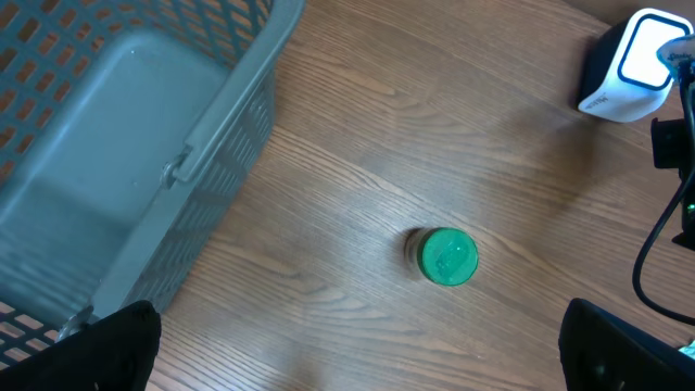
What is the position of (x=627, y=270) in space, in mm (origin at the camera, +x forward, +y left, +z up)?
(500, -398, -106)

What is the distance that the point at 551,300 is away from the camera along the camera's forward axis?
0.486 meters

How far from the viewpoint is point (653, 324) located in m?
0.494

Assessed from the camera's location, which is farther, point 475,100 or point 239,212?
point 475,100

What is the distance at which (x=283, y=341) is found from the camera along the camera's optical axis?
45.1 cm

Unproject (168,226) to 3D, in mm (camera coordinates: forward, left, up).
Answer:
(204, 105, -17)

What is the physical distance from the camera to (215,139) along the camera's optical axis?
8.20 inches

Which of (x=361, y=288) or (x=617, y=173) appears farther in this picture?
(x=617, y=173)

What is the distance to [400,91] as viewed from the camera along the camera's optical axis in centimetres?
49.9

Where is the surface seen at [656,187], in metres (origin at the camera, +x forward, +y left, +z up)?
(0.517, -0.455, 0.014)

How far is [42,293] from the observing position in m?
0.427

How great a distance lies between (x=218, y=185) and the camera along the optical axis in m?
0.335

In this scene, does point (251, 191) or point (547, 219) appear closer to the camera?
point (251, 191)

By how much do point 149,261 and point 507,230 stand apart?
1.454 ft

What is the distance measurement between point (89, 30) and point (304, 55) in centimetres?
26.4

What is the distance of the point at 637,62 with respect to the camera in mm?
455

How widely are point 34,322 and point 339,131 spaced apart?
16.98 inches

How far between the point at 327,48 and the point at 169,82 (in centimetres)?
21.9

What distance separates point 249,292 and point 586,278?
1.529 feet

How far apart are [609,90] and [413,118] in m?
0.261

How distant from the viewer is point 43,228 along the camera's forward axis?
1.433 ft
